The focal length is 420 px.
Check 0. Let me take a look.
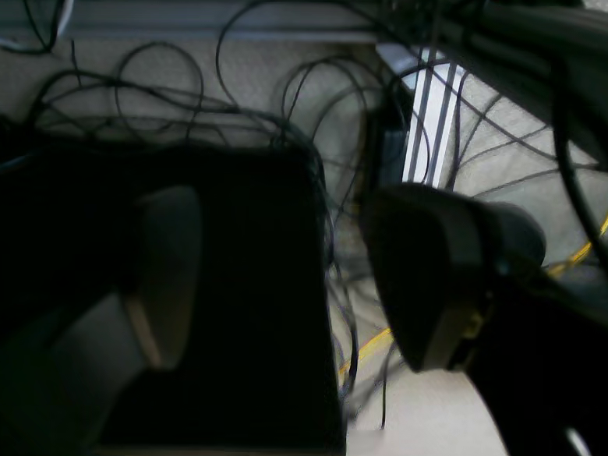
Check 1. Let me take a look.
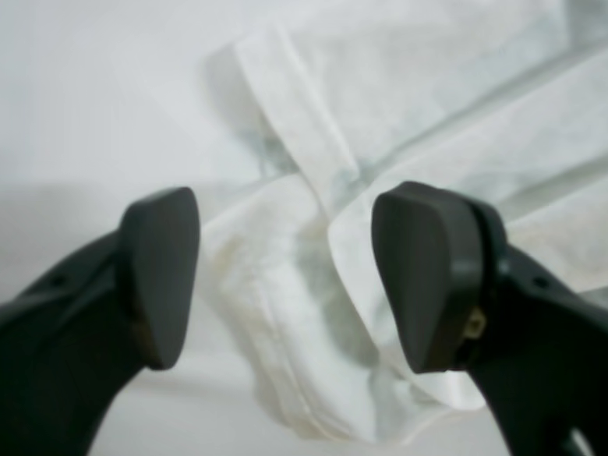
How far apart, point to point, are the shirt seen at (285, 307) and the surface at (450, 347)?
11.2 centimeters.
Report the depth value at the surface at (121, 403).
25.1 centimeters.
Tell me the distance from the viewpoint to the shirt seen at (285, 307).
18.7 centimeters.
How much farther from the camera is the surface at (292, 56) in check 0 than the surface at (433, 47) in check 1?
44.4 centimeters.
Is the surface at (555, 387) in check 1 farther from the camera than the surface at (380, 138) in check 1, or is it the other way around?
The surface at (380, 138) in check 1.
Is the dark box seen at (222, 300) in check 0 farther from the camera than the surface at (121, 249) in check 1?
Yes.
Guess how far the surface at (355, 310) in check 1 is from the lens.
18.3 centimeters.
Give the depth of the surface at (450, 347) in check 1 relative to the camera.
8.2 centimeters.
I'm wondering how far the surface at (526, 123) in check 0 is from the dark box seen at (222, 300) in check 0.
54.6 centimeters.
